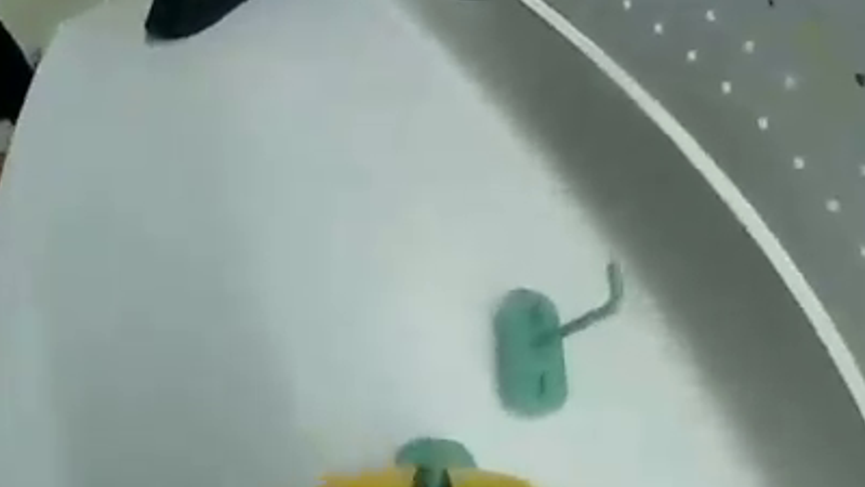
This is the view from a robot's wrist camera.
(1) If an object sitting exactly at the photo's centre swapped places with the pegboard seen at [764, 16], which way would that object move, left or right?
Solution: right
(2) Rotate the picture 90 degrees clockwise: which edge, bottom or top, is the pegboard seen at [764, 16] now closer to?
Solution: bottom
